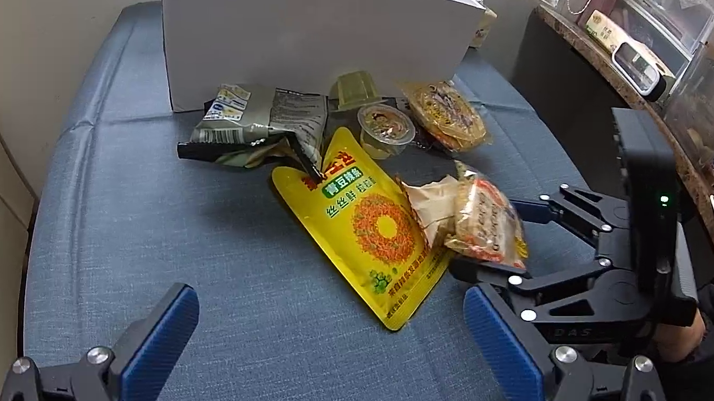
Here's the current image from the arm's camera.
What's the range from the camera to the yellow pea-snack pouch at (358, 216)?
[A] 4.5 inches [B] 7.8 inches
[B] 7.8 inches
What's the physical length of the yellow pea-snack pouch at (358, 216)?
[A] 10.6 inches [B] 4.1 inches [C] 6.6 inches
[B] 4.1 inches
